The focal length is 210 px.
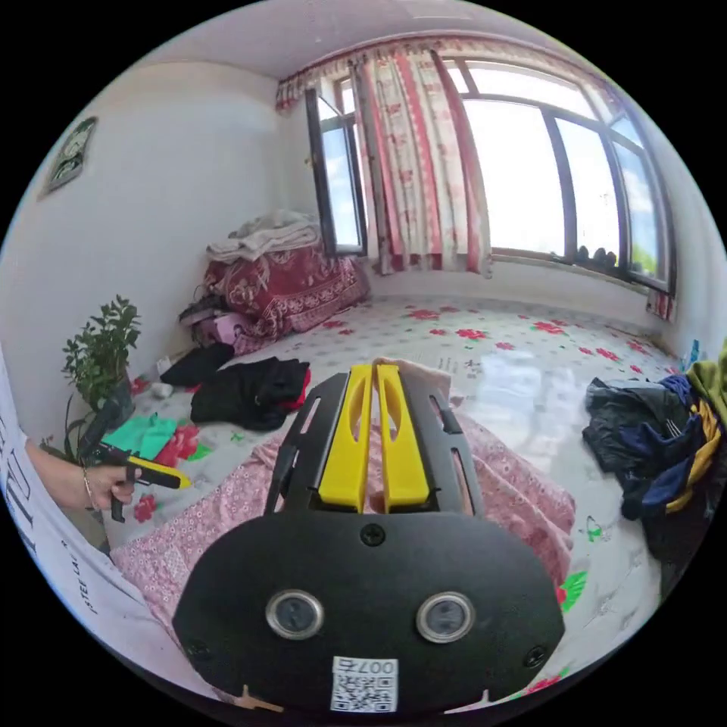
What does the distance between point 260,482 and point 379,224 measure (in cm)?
165.6

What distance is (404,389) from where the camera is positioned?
0.315 ft

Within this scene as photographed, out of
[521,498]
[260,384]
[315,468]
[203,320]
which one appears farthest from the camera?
[203,320]

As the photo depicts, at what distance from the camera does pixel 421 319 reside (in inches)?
44.11

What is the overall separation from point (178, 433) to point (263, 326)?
25.99 inches

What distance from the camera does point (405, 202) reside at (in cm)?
121.3

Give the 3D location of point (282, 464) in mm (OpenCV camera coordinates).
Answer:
(-28, 33, 67)

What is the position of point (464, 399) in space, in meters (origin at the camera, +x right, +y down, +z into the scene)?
(0.267, 0.077, 0.514)

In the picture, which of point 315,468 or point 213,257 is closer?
point 315,468

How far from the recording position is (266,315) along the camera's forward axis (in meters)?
0.96

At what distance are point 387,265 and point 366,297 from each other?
309 mm

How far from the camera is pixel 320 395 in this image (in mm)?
94

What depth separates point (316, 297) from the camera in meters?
1.24

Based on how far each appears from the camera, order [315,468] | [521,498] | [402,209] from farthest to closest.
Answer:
[402,209] → [521,498] → [315,468]

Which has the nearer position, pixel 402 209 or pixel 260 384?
pixel 260 384

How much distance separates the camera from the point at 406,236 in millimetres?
1322

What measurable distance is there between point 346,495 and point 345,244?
1662mm

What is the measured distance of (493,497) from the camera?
25.1 centimetres

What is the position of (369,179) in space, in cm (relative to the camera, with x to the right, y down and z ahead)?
(5.5, -140.8, 121.2)

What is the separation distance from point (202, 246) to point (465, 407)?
1564mm

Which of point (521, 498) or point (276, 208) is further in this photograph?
point (276, 208)

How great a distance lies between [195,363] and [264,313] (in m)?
0.40

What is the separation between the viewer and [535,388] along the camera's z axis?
0.50 meters
